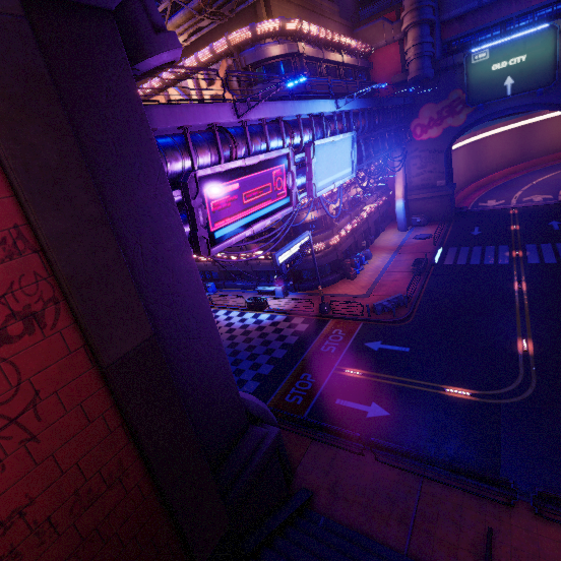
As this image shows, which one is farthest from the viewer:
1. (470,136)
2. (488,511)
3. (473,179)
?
(473,179)

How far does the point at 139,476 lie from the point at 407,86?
46176mm

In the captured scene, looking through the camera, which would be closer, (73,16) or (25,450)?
(25,450)

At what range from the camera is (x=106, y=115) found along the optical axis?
737 cm

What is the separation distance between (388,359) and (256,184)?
14.0 metres

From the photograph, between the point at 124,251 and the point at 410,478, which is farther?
the point at 410,478

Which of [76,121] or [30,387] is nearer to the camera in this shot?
[30,387]

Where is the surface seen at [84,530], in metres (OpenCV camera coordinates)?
(-3.87, 4.90, 6.49)

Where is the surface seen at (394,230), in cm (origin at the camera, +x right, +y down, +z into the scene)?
(1539, -695, 4467)

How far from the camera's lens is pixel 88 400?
6.46 meters

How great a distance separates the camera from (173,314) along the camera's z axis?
360 inches

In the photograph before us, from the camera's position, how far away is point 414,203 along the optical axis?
44298mm

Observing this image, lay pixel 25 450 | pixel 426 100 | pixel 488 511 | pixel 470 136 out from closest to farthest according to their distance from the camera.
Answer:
1. pixel 25 450
2. pixel 488 511
3. pixel 426 100
4. pixel 470 136

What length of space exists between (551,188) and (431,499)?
5051cm

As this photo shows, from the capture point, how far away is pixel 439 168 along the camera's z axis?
4135cm

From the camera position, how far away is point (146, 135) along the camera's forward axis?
8.28 meters

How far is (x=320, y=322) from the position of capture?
88.9 feet

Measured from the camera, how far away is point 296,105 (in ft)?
54.7

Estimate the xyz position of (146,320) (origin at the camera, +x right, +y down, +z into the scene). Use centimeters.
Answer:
(-299, 88, 714)

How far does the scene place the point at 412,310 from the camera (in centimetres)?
2541

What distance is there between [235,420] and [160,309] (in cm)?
512

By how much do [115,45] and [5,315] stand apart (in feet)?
22.2

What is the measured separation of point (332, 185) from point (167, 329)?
1514 centimetres
